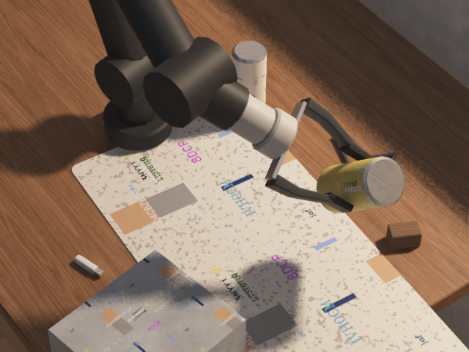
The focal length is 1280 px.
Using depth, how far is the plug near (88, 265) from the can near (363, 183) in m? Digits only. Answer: 0.42
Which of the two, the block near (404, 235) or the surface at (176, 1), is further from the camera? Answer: surface at (176, 1)
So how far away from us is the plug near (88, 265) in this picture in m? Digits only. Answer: 1.81
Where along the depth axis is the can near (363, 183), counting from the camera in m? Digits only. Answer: 1.66
